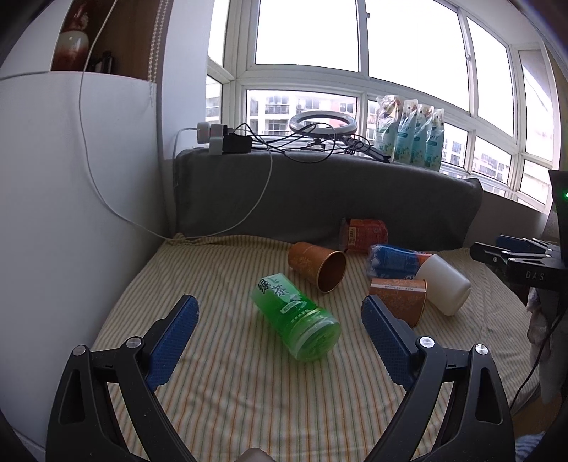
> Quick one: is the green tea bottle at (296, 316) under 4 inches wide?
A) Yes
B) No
A)
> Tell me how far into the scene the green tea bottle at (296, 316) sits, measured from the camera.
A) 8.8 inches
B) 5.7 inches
A)
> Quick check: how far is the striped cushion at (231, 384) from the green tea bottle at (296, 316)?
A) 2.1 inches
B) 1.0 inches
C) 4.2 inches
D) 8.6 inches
C)
